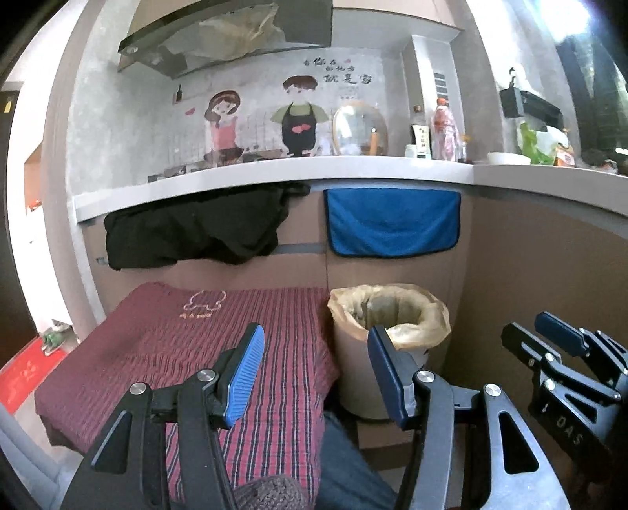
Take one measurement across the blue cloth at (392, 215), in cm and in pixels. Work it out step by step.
Actual size: about 17.3 cm
Edges: (391, 258), (393, 188)
Size in pixels = sqrt((393 - 391)^2 + (258 - 188)^2) = 70 px
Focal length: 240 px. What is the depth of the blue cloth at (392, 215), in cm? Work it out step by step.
Distance from the camera = focal length * actual size / size in pixels = 240 * 17.3 / 70 = 59.3 cm
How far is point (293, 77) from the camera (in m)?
0.912
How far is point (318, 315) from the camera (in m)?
0.522
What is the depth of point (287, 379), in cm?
33.8
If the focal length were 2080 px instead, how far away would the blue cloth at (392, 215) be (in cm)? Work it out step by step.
Distance from the camera = focal length * actual size / size in pixels = 2080 * 17.3 / 70 = 514.1 cm
